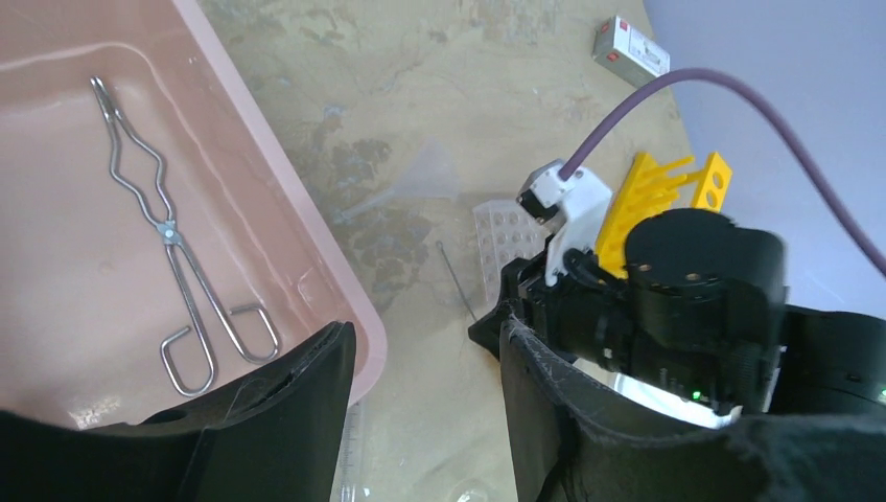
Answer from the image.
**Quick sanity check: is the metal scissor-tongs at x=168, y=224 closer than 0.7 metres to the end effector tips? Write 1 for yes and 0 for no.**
1

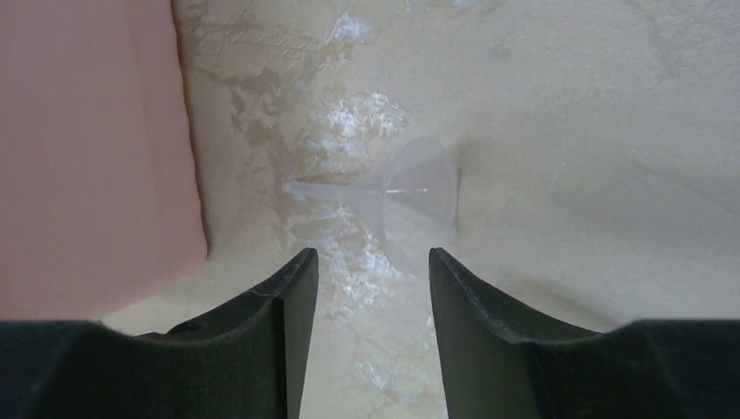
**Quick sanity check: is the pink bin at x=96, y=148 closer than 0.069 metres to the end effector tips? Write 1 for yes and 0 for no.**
0

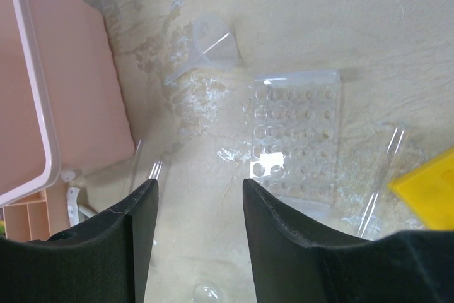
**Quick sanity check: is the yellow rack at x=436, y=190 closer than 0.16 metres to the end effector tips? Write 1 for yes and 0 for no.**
0

